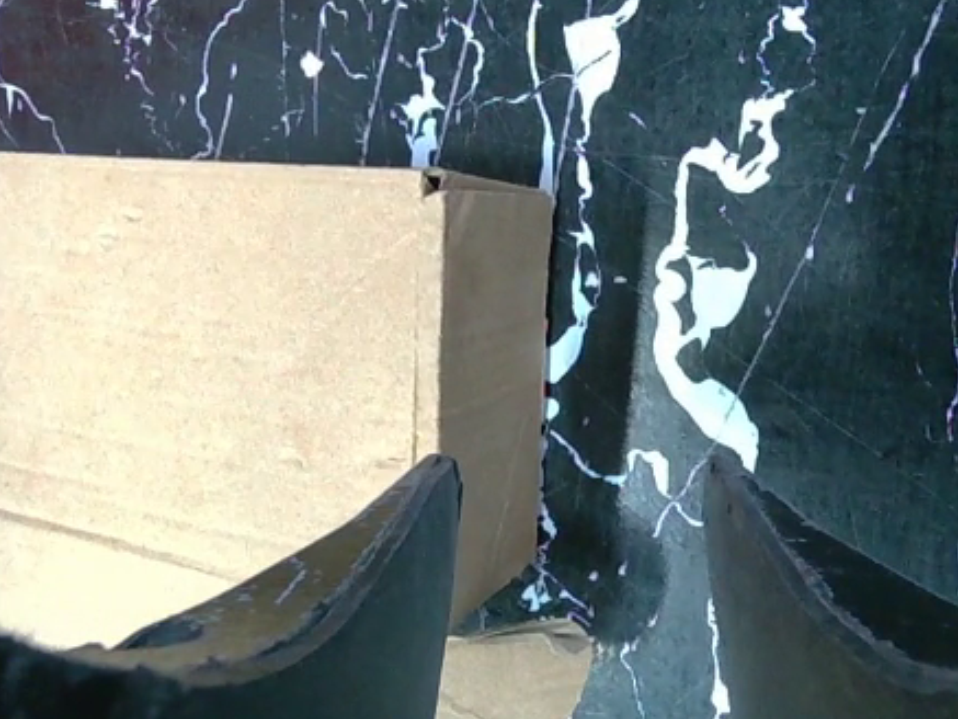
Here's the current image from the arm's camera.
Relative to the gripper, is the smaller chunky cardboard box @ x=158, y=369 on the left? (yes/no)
Yes.

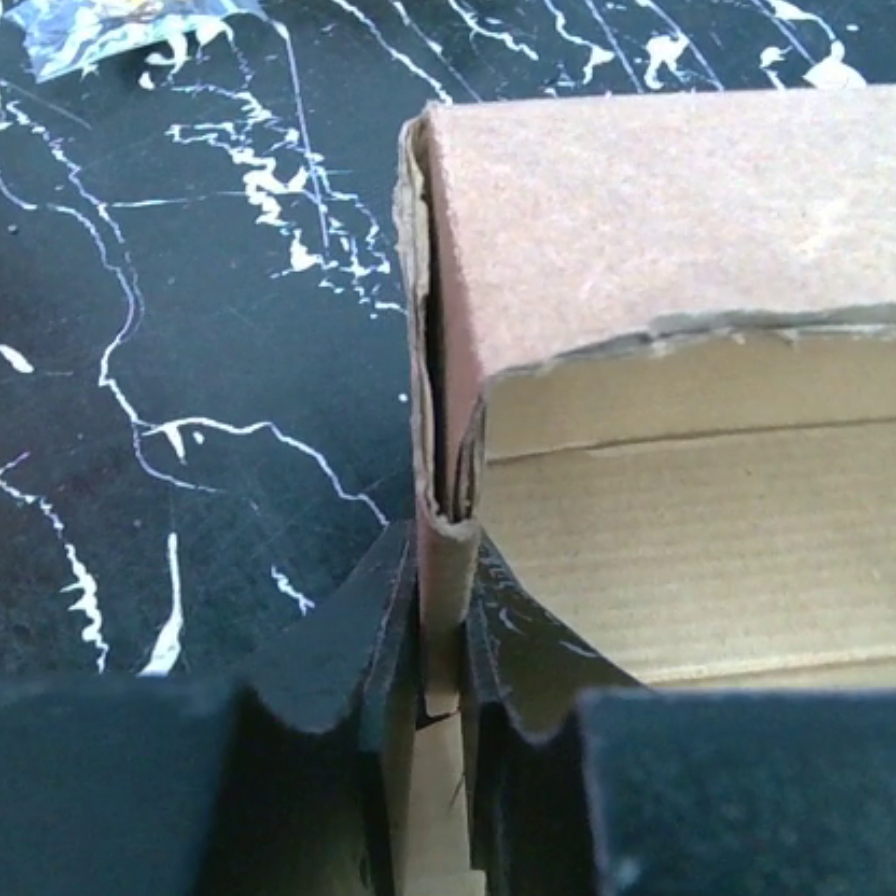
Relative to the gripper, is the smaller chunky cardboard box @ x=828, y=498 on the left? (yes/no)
No.

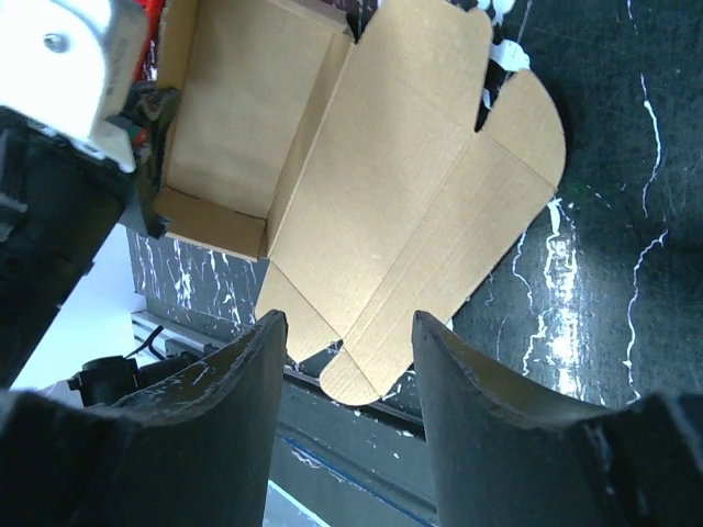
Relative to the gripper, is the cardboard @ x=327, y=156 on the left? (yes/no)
Yes.

